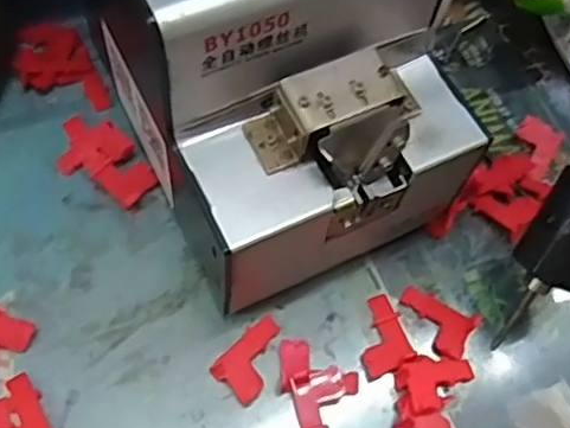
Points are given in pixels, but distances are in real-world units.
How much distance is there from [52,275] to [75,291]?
0.045ft

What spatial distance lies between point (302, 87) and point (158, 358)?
145 millimetres

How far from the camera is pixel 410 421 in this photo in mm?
310

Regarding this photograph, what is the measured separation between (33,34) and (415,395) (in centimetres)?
28.2

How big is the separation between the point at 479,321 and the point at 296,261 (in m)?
0.098

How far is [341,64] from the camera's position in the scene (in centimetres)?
27.5

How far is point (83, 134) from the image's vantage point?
363 millimetres

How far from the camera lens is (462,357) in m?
0.332

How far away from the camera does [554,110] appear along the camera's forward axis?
0.405m

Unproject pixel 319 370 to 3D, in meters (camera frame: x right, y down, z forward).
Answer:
(0.016, 0.072, 0.323)

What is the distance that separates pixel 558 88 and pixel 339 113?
205mm

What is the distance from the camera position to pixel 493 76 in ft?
1.352

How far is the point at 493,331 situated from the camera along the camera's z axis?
0.343 meters

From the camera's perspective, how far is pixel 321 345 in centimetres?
33.1

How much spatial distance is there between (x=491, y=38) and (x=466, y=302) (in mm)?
174

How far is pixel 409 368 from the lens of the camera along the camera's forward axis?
1.051 ft

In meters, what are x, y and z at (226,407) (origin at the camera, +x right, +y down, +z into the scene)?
(-0.026, 0.087, 0.316)

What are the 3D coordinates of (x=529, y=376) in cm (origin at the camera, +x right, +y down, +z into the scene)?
(11.6, 7.7, 33.5)
